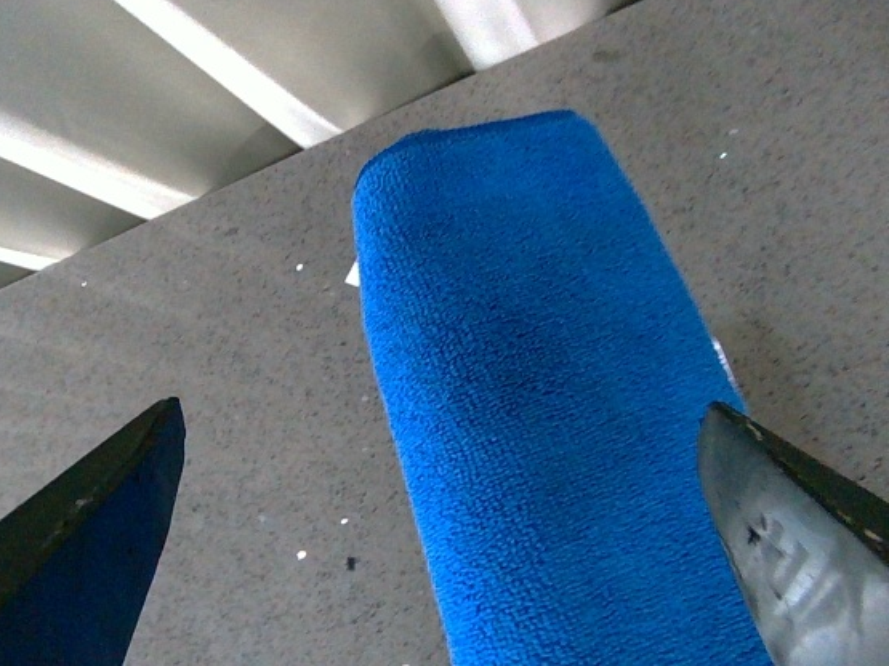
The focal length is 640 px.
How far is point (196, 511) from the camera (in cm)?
42.3
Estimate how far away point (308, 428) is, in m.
0.40
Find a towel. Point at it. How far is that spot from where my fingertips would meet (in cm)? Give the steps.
Where the fingertips would meet: pixel (431, 425), depth: about 10.2 cm
Towel: pixel (537, 396), depth: about 19.1 cm
Forward = object depth - fingertip depth = 19.1 - 10.2 = 8.9 cm
Right of the fingertips: about 3.9 cm
Down from the fingertips: about 1.0 cm
Distance = sqrt(forward^2 + right^2 + down^2) = sqrt(8.9^2 + 3.9^2 + 1.0^2) = 9.8 cm
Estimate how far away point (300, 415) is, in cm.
40.7
